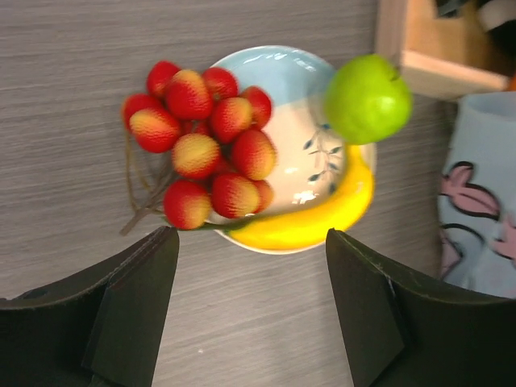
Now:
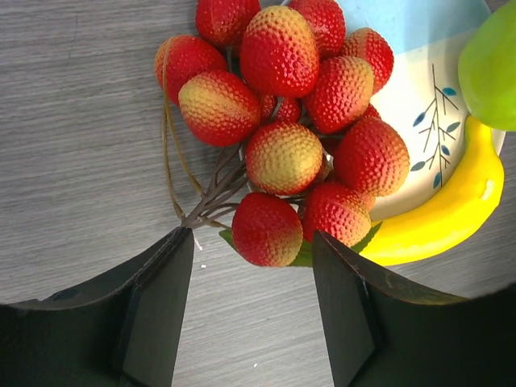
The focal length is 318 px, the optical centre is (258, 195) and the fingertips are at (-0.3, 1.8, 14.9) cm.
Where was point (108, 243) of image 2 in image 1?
[82, 235]
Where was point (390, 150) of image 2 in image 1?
[257, 144]
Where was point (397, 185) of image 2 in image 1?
[265, 166]
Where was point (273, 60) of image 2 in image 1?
[182, 97]
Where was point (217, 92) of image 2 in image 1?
[151, 116]
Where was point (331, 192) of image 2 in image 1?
[227, 175]
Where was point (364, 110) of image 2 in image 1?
[247, 126]
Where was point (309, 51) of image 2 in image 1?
[202, 90]
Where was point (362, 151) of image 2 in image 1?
[241, 147]
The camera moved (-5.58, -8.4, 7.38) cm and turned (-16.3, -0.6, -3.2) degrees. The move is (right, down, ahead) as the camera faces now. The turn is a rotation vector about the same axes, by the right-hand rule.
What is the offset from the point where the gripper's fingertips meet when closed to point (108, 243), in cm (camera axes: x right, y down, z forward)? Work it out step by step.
Same point in image 1: (82, 235)
Lens distortion: small
Corrected for the turn = (82, 235) rotated by (16.3, 0.6, 3.2) degrees = (85, 134)
Shift in y = 134 - 243 = -109 px
Pixels from centre = 134 - 195 = -61 px
Depth = (focal length * move down - pixels from centre * move ahead) / shift = (318 * (-8.4) - (-61) * 7.38) / (-109) = (-2671.2 - (-450.18)) / (-109) = -2221.02 / (-109) = 20.4 cm
Right of the camera = (x - centre x) * depth / focal length = (108 - 258) * 20.4 / 318 = -9.6 cm
Down from the camera = (y - centre y) * depth / focal length = (243 - 195) * 20.4 / 318 = 3.1 cm
From the fingertips = (right, down, depth) - fingertips = (-9.6, 3.1, 20.4) - (-0.3, 1.8, 14.9) = (-9.3, 1.3, 5.5) cm
Between the fingers? no
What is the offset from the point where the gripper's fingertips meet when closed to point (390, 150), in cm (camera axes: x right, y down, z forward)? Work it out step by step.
Same point in image 1: (257, 144)
Lens distortion: small
Corrected for the turn = (257, 144) rotated by (16.3, 0.6, 3.2) degrees = (266, 44)
Shift in x = 266 - 390 = -124 px
Pixels from centre = 266 - 258 = 8 px
Depth = (focal length * move right - pixels from centre * move ahead) / shift = (318 * (-5.58) - 8 * 7.38) / (-124) = (-1774.44 - 59.04) / (-124) = -1833.48 / (-124) = 14.8 cm
Right of the camera = (x - centre x) * depth / focal length = (390 - 258) * 14.8 / 318 = 6.1 cm
Down from the camera = (y - centre y) * depth / focal length = (150 - 195) * 14.8 / 318 = -2.1 cm
From the fingertips = (right, down, depth) - fingertips = (6.1, -2.1, 14.8) - (-0.3, 1.8, 14.9) = (6.4, -3.9, -0.1) cm
Between the fingers? no
